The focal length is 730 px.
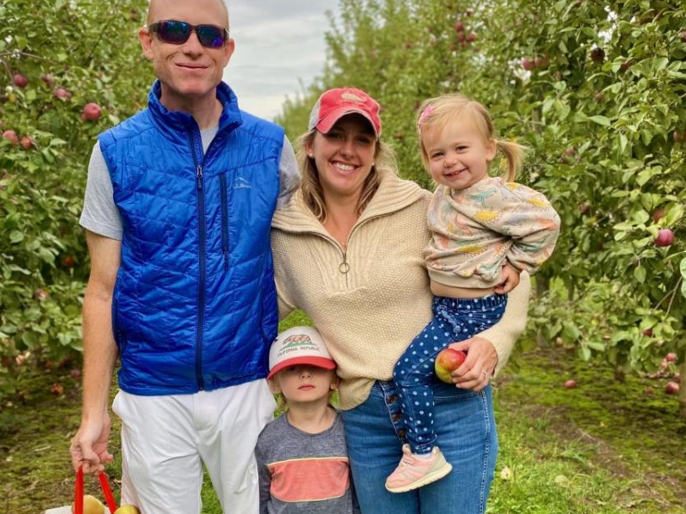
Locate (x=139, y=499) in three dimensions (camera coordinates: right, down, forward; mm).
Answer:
(-559, 668, 1993)

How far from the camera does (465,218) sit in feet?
6.21

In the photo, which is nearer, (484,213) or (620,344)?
(484,213)

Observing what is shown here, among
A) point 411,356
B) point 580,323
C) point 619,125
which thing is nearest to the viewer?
point 411,356

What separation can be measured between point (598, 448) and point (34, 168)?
134 inches

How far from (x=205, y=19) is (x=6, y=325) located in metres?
2.42

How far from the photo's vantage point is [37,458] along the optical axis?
423 cm

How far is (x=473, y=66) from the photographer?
6562mm

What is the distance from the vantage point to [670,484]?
3792mm

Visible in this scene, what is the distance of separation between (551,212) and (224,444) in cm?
107

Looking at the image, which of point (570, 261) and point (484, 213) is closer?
point (484, 213)

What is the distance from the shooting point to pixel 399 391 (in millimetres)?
1864

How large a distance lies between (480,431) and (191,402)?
0.77 m

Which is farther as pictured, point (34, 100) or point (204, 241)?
point (34, 100)

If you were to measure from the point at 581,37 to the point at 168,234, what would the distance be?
10.0 ft

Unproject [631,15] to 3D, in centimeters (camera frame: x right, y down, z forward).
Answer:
(145, -122, 369)

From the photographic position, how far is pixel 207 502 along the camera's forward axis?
3.60m

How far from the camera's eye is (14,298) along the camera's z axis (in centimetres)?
349

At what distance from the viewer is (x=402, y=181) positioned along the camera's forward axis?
80.7 inches

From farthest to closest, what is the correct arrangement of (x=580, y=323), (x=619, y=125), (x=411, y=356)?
(x=580, y=323)
(x=619, y=125)
(x=411, y=356)

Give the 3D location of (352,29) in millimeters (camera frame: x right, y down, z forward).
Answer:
(184, -4281, 13727)

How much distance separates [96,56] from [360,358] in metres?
3.73

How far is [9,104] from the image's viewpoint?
407cm
